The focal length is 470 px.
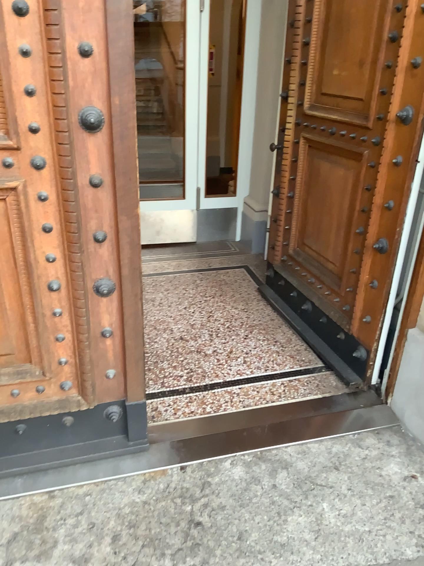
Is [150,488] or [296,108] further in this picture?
[296,108]

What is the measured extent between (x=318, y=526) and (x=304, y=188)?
1.81m

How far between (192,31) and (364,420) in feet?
9.74

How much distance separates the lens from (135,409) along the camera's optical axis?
195cm

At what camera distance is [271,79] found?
12.6 feet

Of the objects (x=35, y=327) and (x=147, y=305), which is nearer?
(x=35, y=327)

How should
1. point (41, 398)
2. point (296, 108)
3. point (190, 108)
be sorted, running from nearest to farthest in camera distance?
1. point (41, 398)
2. point (296, 108)
3. point (190, 108)

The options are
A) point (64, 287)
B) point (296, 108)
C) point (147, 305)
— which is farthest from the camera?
point (147, 305)

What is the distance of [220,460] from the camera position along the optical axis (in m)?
1.97

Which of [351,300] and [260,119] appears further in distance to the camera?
[260,119]

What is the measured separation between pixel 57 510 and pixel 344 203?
186cm

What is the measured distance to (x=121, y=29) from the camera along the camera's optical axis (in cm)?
134

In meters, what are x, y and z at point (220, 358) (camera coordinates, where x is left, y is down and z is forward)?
(-0.05, 0.46, 2.66)

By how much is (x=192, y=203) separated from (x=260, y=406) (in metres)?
2.17

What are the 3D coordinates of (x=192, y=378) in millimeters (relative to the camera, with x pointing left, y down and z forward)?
(100, 534, 2482)

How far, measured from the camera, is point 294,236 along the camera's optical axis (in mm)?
2961

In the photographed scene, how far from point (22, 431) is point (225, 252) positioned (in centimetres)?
250

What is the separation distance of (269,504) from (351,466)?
16.3 inches

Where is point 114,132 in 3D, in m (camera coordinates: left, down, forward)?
(0.29, -0.44, 1.44)

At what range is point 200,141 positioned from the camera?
12.8ft

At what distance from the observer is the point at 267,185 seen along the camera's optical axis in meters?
3.97

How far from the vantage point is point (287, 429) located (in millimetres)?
2137

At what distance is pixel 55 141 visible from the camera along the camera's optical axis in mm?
1438
